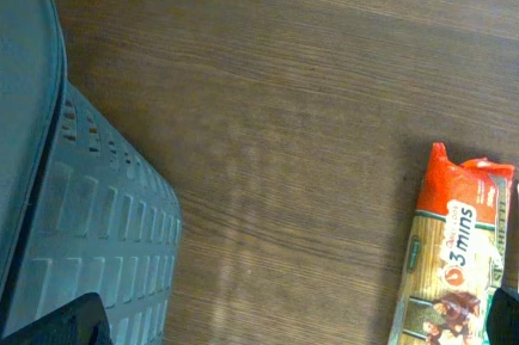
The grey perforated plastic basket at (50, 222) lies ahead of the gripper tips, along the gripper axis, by 0.055 meters.
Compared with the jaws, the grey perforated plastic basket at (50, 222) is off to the left.
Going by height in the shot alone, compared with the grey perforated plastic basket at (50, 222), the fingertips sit lower.
